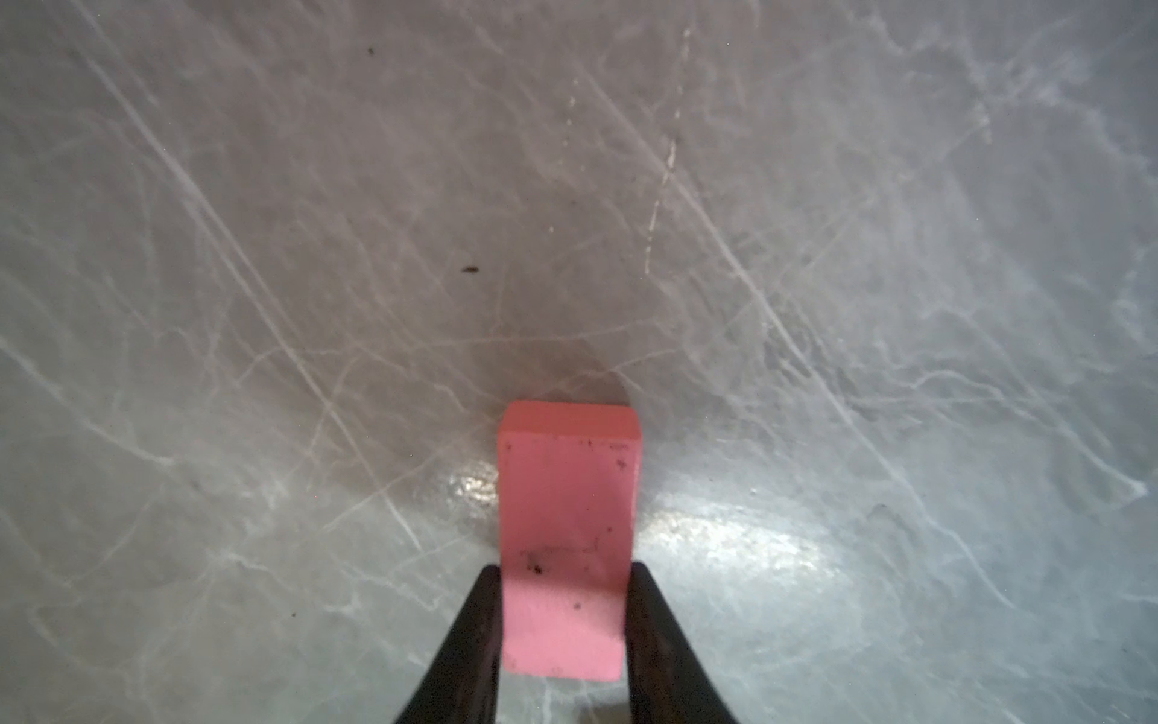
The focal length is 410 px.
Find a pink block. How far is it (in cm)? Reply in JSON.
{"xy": [569, 448], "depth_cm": 8.1}
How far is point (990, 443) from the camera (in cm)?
9.0
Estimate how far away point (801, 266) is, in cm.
8.2
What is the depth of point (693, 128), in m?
0.077
